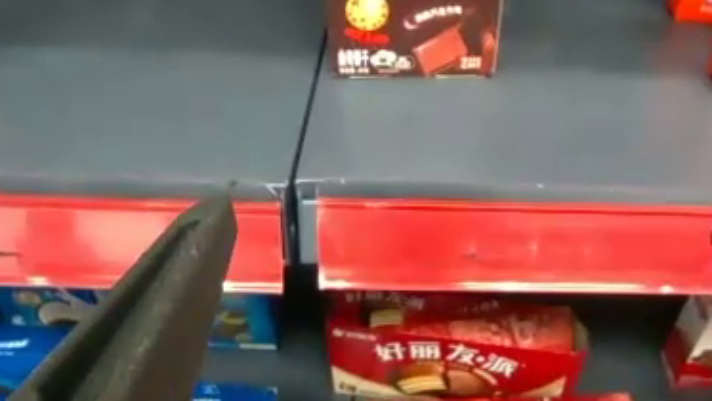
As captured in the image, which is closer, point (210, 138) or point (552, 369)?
point (210, 138)

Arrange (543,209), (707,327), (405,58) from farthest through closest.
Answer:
(707,327) → (405,58) → (543,209)

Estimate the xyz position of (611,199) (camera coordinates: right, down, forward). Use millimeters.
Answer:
(103, -1, 242)

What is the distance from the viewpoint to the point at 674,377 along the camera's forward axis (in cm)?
58.0

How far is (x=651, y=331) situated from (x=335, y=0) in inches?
20.49

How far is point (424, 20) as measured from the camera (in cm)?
29.4

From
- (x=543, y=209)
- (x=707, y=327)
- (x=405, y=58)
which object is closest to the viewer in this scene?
(x=543, y=209)

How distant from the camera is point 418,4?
0.290 meters

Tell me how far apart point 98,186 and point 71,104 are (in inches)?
2.56

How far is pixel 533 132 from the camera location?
0.902 ft

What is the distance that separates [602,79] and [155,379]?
0.943ft

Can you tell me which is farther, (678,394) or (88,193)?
(678,394)

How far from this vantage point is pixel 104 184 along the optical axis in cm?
25.6

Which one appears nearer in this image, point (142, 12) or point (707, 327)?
point (142, 12)

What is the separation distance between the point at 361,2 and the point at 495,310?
342 mm

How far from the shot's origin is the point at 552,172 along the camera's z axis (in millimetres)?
251

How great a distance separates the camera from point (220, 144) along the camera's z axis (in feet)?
0.898

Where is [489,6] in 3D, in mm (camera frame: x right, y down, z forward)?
(62, -90, 289)

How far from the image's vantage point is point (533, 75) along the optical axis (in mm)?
316

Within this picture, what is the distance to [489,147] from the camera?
26.5 cm

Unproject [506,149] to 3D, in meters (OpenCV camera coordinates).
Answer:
(0.065, -0.022, 0.264)

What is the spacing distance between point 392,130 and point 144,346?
0.664 feet

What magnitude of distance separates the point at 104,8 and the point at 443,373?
0.390 metres
